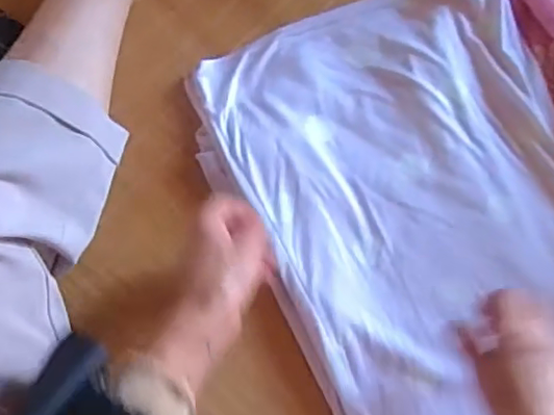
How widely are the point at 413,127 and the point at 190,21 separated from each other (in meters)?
0.244

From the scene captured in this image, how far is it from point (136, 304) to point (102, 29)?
0.823 ft

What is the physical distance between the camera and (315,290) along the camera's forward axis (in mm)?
530

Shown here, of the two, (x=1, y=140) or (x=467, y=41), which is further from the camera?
(x=467, y=41)

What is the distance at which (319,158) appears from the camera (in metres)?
0.567

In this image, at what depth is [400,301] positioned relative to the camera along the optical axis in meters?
0.553

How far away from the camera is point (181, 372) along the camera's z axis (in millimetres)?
390

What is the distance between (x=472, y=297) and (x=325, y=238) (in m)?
0.151

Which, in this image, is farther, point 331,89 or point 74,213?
point 331,89

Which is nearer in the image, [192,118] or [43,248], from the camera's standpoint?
[43,248]

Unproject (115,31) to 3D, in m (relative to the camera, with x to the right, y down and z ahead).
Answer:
(-0.148, -0.160, 0.585)

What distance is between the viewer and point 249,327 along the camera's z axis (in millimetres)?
539

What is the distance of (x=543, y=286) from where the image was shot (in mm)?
556

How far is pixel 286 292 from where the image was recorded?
53.3 centimetres

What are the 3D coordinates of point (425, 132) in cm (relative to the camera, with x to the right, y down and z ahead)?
(14.5, -7.0, 57.9)

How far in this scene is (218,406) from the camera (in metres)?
0.531

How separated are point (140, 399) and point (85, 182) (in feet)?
0.666

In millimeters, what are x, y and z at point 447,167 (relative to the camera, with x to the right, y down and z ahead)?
(167, -36, 575)

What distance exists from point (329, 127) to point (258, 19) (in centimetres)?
13.8

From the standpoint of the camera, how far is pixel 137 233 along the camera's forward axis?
57.0 cm

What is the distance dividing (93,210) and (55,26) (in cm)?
16.4
